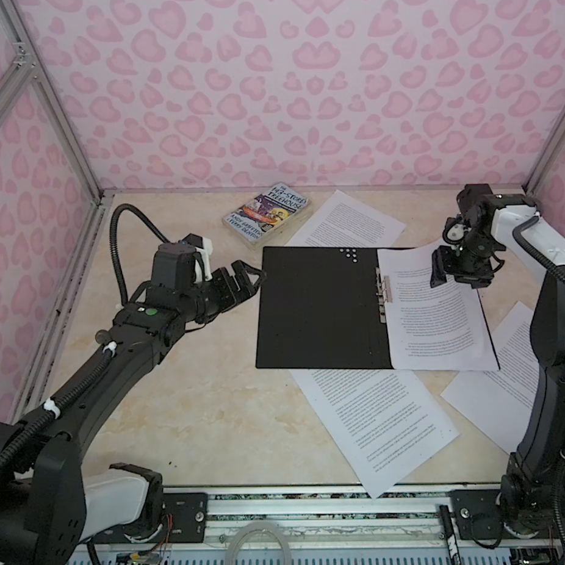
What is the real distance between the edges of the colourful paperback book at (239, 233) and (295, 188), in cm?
19.8
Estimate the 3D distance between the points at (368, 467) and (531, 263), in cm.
44.9
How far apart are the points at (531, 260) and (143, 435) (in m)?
0.722
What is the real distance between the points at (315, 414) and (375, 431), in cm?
11.4
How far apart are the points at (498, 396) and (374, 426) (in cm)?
25.3
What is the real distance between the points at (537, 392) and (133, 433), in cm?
68.2
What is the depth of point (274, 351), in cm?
93.5
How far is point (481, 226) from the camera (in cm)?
76.9
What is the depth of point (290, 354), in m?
0.935
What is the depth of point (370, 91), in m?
1.053
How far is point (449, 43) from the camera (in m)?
0.973
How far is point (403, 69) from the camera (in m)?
1.010
